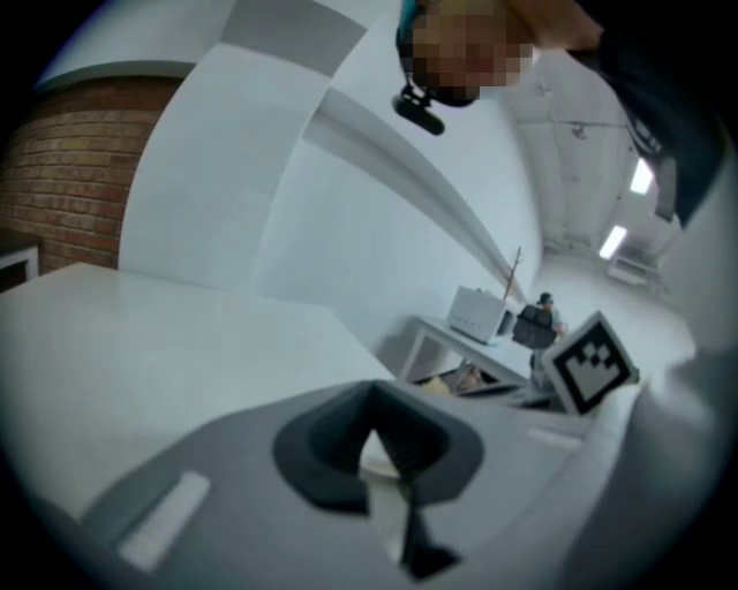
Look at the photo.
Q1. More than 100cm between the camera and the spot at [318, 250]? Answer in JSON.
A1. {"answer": false}

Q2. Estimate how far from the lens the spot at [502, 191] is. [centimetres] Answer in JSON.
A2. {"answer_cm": 104.1}

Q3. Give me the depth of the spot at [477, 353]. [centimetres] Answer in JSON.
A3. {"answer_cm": 61.1}

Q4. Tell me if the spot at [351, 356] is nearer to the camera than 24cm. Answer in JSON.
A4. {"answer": false}

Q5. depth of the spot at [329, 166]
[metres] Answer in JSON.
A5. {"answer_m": 0.538}

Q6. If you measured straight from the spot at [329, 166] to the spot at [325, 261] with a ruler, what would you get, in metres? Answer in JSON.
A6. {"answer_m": 0.354}

